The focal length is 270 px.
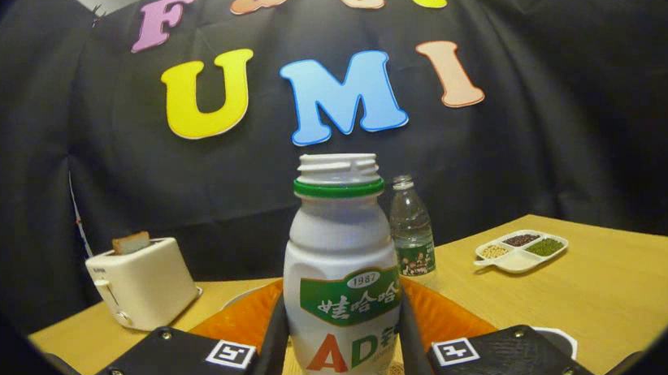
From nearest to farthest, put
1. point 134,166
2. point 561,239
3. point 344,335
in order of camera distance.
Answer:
point 344,335, point 561,239, point 134,166

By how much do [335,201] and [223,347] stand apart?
75mm

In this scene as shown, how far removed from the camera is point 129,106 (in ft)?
2.21

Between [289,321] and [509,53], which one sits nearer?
[289,321]

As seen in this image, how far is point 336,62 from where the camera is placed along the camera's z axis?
75.7cm

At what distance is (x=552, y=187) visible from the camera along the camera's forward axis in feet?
2.29

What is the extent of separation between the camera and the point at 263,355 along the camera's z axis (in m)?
0.07

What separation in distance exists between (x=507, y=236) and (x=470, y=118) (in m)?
0.47

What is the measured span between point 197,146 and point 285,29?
536 millimetres

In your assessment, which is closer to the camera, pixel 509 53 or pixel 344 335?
pixel 344 335

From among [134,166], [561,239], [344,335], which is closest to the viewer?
[344,335]

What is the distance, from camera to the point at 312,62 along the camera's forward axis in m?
0.75

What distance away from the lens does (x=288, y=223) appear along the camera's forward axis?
28.68 inches

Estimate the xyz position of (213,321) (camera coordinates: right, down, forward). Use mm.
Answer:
(-51, 65, 89)

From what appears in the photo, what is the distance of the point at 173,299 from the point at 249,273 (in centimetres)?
33.3

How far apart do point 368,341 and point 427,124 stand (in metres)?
0.77

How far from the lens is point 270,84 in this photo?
741 mm

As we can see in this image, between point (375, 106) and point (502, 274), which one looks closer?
point (502, 274)

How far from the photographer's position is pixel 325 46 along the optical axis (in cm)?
75.7

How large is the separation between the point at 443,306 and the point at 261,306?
82 mm

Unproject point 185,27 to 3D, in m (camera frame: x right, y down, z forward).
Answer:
(-0.575, -0.680, 0.709)

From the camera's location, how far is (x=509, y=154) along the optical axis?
764mm

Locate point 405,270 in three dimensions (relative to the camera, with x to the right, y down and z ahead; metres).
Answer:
(0.108, 0.147, 0.378)
